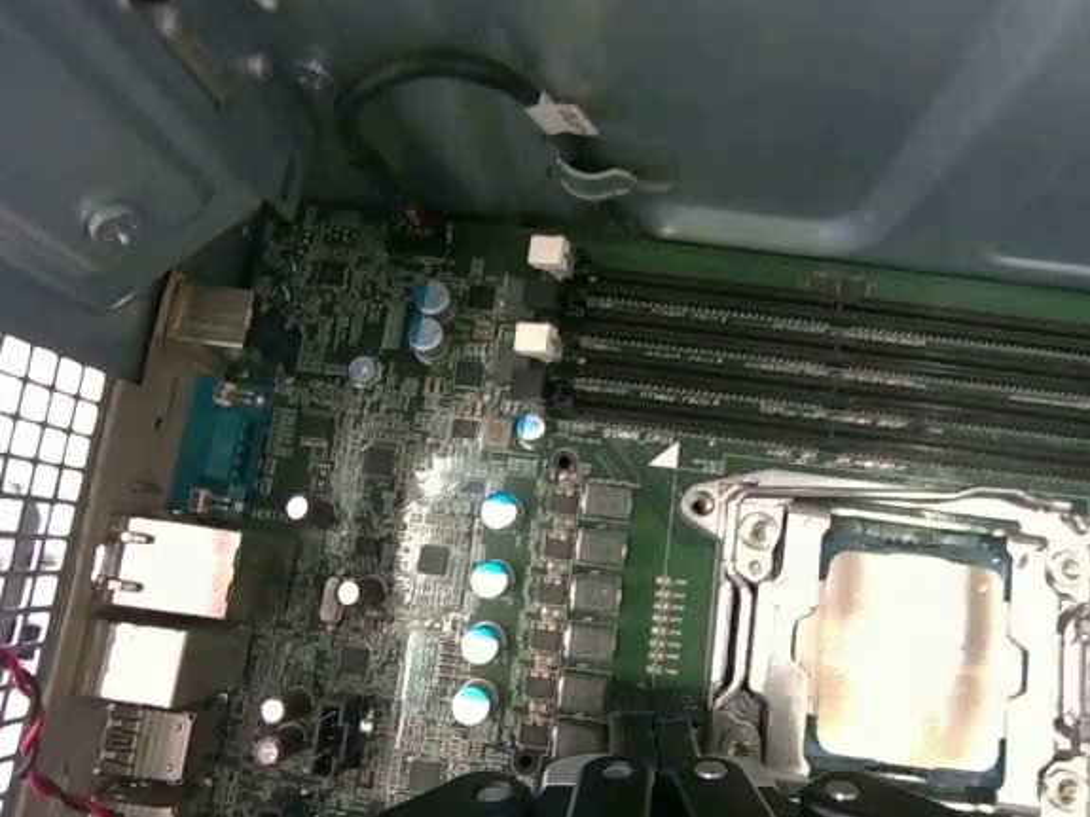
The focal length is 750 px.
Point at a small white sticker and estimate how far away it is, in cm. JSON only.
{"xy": [554, 118], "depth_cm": 14.5}
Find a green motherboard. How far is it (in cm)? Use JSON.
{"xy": [402, 440], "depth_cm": 17.7}
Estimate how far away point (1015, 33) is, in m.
0.110
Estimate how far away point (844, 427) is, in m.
0.176
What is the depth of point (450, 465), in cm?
17.6
